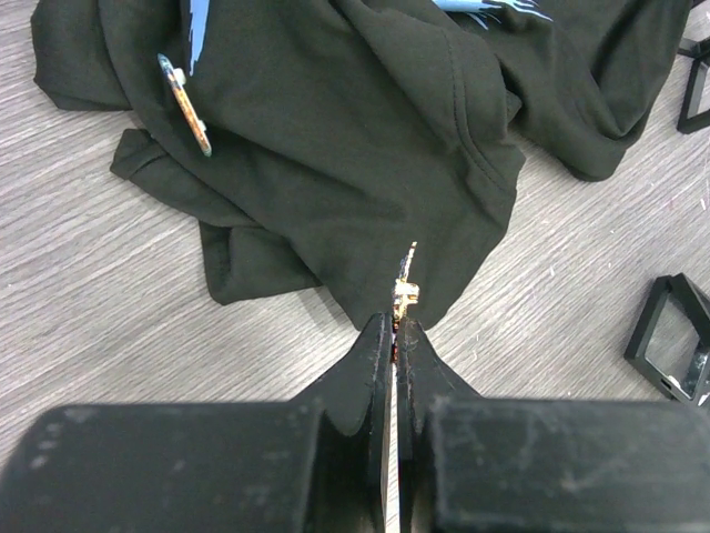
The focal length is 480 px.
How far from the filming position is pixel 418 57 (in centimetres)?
17.5

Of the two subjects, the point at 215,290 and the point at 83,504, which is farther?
the point at 215,290

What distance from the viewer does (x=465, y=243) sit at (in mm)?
247

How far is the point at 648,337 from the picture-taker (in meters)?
0.309

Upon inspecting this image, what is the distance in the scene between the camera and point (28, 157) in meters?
0.229

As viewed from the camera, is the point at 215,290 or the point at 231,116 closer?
the point at 231,116

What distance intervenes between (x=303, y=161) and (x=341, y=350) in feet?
0.337

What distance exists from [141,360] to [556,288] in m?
0.241

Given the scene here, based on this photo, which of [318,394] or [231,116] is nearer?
[318,394]

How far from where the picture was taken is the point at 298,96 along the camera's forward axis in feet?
0.654

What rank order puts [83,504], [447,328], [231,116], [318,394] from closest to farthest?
[83,504]
[318,394]
[231,116]
[447,328]

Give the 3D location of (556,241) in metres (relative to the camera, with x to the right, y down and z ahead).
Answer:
(0.133, -0.016, 0.304)

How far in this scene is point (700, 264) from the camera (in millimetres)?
339

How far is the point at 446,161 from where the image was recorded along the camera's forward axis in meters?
0.230

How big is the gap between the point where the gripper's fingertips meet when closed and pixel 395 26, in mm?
106

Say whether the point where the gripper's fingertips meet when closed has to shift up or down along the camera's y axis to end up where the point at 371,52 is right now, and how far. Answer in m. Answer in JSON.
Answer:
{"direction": "up", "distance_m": 0.098}

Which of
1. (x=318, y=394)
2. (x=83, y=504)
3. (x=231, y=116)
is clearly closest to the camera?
(x=83, y=504)

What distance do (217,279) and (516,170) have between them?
158 mm

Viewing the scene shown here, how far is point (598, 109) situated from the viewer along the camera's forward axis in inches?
10.93

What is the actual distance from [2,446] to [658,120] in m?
0.441

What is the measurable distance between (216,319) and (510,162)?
16.5cm

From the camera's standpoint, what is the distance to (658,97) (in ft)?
1.131

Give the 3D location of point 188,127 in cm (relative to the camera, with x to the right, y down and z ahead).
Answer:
(-7.4, -6.2, 22.1)

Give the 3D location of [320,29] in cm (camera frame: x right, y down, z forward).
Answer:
(-1.2, -8.4, 17.1)

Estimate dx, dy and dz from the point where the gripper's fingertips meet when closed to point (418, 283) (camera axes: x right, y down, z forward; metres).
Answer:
(0.021, -0.010, 0.087)

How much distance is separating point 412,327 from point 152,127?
0.159 metres

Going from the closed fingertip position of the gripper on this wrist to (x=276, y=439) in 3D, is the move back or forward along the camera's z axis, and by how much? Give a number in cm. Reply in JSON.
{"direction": "back", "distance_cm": 11.5}
